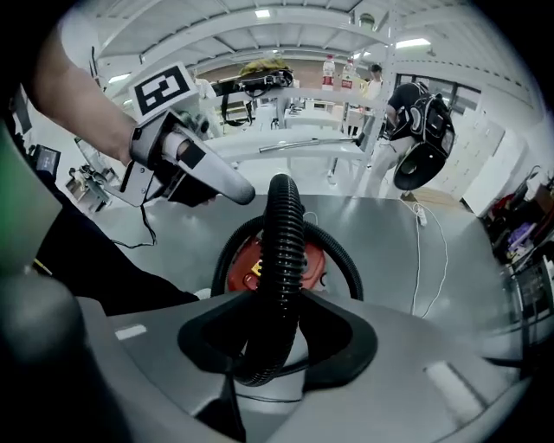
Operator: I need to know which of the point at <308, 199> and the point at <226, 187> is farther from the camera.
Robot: point at <308, 199>
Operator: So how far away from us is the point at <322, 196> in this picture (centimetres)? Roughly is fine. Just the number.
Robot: 106
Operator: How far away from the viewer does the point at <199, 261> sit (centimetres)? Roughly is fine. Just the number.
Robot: 75
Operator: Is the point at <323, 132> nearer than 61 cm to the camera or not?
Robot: no
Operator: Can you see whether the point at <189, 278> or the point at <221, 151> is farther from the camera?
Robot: point at <221, 151>
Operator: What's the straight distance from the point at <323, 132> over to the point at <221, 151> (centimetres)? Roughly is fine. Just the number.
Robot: 93
